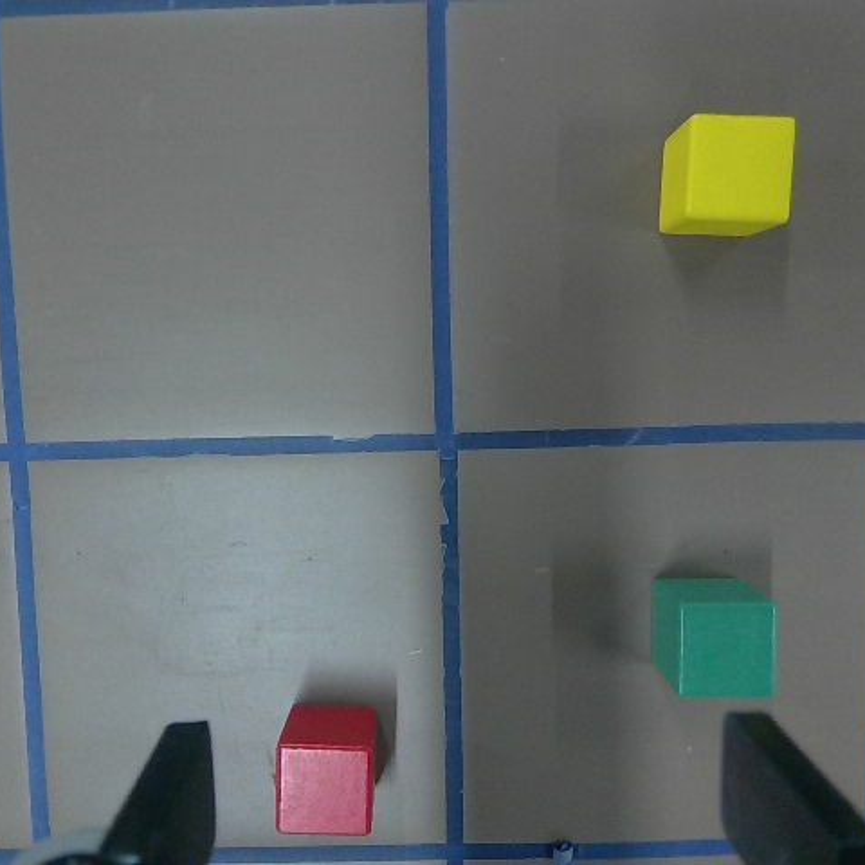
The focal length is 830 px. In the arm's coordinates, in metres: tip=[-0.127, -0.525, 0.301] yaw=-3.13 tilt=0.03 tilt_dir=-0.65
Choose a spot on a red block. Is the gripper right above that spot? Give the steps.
Red block: at (325, 775)
Where the gripper would land: (431, 489)
Gap right in the image ≈ -0.058 m
Gap up in the image ≈ -0.144 m
Image right, in the arm's axes = (cos(yaw), sin(yaw)) = (cos(-3.13), sin(-3.13)) = (-1.000, -0.012)
Image up, in the arm's axes = (-sin(yaw), cos(yaw)) = (0.012, -1.000)
Move = gap right × image right + gap up × image up = -0.058 × (-1.000, -0.012) + (-0.144) × (0.012, -1.000) = (0.056, 0.145) m
New position = tip + move = (-0.127, -0.525) + (0.056, 0.145) = (-0.071, -0.380) m
Length of the move = √(0.056² + 0.145²) = 0.155 m
Lined up (within 0.02 m)? 0.155 ≥ 0.02, so no
